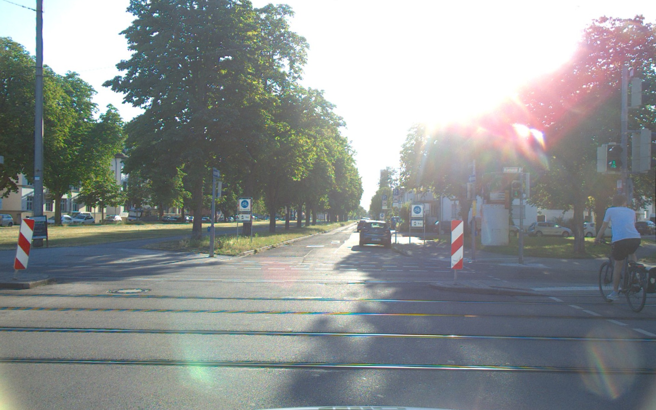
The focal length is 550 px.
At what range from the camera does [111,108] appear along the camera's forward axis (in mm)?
59153

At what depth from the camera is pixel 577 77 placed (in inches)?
807

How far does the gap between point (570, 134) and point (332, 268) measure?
1002cm

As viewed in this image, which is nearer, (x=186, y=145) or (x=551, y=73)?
(x=551, y=73)

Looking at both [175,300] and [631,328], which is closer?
[631,328]

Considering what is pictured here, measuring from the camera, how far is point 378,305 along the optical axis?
9.28 meters

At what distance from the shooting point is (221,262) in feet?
64.3

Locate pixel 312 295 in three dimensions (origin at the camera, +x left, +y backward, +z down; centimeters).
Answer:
(40, -1051, 170)

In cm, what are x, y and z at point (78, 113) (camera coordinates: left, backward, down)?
(2691, -5822, -888)

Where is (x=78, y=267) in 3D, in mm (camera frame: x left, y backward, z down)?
(7520, -16266, 1847)

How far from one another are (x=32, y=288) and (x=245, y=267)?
274 inches

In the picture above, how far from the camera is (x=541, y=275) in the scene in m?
15.8

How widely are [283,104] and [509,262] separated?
63.1 ft

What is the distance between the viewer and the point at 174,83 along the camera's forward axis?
25415mm

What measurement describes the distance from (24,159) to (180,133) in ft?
102

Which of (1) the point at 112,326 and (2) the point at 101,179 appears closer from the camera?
(1) the point at 112,326

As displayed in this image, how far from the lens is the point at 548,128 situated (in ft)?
67.3

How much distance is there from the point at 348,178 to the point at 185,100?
45.8 meters

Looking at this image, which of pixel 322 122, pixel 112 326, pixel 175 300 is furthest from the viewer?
pixel 322 122

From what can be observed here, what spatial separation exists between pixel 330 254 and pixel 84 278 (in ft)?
39.7

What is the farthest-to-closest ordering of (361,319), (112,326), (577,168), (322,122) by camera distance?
(322,122) > (577,168) > (361,319) > (112,326)

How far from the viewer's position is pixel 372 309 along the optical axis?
8.87 meters

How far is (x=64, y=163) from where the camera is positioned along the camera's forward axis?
50974 millimetres
